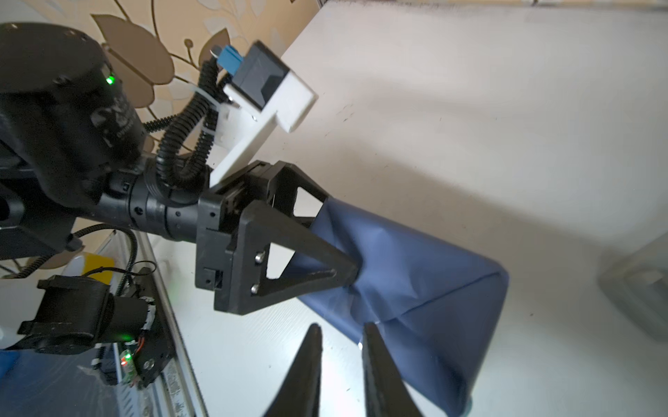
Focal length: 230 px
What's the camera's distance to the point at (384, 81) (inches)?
Roughly 16.2 inches
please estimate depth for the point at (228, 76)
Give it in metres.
Roughly 0.151 metres
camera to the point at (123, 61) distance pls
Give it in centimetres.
Roughly 46.8 centimetres
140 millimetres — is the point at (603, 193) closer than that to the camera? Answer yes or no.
No
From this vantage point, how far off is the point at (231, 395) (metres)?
Roughly 0.300 metres
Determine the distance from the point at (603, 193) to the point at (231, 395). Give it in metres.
Roughly 0.472 metres
